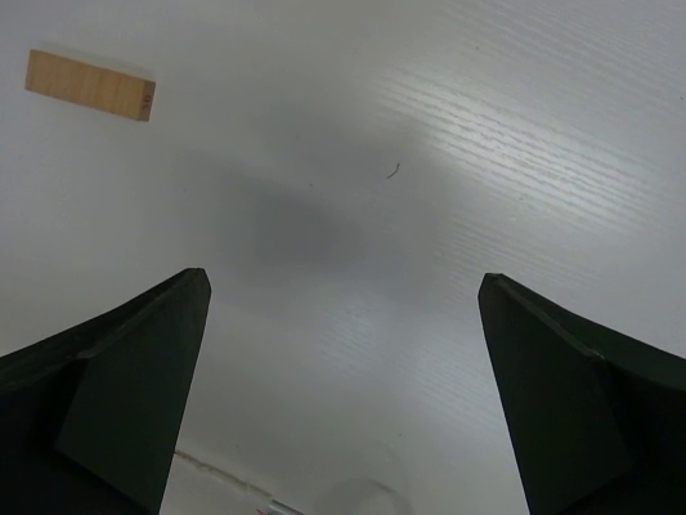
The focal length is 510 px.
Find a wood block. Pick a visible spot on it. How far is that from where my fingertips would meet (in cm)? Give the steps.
Where the fingertips would meet: pixel (339, 285), depth: about 14.9 cm
Wood block: pixel (110, 90), depth: about 29.8 cm
Ahead = object depth - fingertip depth = 29.8 - 14.9 = 14.9 cm
Right of the fingertips: about -13.9 cm
Down from the fingertips: about -9.4 cm
Straight-line distance = sqrt(ahead^2 + right^2 + down^2) = sqrt(14.9^2 + (-13.9)^2 + (-9.4)^2) = 22.4 cm
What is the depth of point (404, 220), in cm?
30.3
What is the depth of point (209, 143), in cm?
30.9
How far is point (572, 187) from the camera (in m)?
0.288
